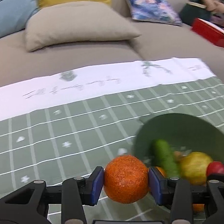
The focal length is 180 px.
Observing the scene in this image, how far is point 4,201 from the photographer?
0.068 m

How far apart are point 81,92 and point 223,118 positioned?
0.399 metres

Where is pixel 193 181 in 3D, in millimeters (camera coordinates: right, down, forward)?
(131, 112, 257)

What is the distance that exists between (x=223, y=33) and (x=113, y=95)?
862 millimetres

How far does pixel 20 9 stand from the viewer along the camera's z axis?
0.756 meters

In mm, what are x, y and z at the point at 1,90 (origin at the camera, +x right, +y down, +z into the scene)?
(-329, -70, 467)

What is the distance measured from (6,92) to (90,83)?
248mm

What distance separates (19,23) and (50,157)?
0.806m

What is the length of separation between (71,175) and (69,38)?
523mm

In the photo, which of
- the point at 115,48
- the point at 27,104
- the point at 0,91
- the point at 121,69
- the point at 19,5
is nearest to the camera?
the point at 27,104

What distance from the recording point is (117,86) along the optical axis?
0.504 m

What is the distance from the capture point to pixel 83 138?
1.194ft

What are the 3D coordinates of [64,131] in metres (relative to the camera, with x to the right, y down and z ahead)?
(-0.101, 0.039, 0.375)

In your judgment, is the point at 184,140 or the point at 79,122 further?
the point at 79,122

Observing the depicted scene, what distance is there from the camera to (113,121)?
40.2 cm

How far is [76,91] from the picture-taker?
47.5cm

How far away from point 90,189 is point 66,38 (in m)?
0.646

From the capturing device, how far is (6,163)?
11.96 inches

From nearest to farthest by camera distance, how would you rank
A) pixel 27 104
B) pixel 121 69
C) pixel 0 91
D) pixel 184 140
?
1. pixel 184 140
2. pixel 27 104
3. pixel 0 91
4. pixel 121 69

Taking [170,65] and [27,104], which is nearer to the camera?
[27,104]

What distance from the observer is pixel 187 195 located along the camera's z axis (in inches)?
2.98

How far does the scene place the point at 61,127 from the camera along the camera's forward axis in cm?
38.1

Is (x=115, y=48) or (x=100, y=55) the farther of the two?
(x=115, y=48)
